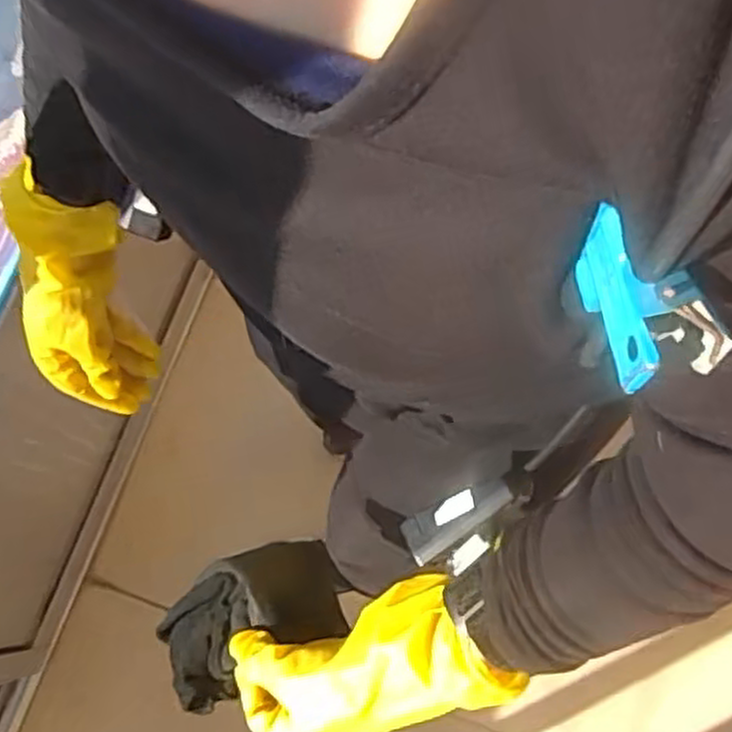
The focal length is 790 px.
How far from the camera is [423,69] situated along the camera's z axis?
13.8 cm

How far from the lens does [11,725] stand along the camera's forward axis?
1215 mm

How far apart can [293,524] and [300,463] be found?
102mm

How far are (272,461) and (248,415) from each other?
0.09 meters

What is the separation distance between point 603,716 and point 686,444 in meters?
1.16

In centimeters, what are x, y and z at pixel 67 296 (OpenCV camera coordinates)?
(-21.3, -4.9, 56.3)

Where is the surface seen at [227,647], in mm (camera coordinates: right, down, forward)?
(-89, 182, 510)

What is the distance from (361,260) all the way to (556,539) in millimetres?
209

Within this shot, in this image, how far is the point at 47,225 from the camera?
52.6 centimetres

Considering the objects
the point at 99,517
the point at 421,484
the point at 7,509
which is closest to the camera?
the point at 421,484

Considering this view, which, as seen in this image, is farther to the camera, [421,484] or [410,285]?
[421,484]

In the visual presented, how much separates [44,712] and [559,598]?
3.840ft

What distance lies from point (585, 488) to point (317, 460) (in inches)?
38.13

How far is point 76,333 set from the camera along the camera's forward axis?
580 mm

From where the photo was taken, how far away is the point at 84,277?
1.850 feet

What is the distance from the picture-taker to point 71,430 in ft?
3.59

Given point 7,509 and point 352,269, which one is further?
point 7,509

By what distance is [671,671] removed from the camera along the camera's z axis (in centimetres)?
126.0

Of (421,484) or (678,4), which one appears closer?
(678,4)

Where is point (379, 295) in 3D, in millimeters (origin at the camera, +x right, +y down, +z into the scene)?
(4, -20, 225)

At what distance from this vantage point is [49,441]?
41.49 inches

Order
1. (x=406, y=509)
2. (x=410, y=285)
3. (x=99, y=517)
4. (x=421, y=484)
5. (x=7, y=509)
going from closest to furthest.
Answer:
(x=410, y=285) → (x=421, y=484) → (x=406, y=509) → (x=7, y=509) → (x=99, y=517)

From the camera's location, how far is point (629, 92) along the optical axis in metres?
0.12
